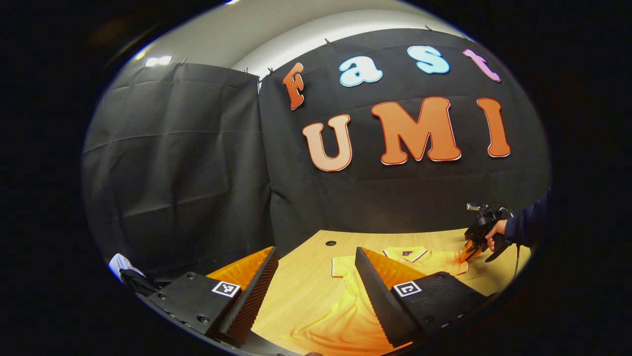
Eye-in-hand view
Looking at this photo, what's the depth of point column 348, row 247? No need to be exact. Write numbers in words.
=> seventy centimetres
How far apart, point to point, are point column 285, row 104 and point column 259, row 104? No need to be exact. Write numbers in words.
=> twenty-six centimetres
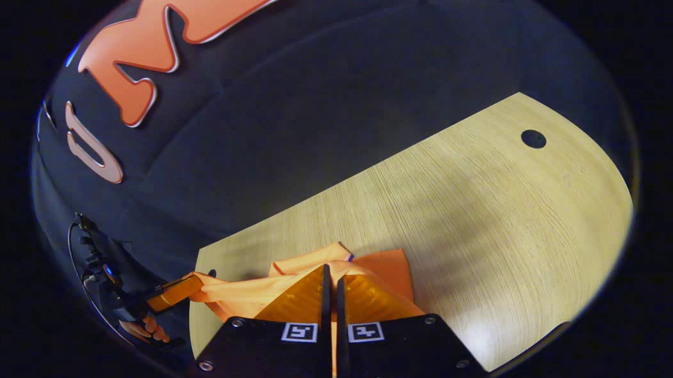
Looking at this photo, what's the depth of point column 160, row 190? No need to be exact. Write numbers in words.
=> thirty-four centimetres
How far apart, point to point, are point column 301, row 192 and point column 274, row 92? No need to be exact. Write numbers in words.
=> twenty-four centimetres
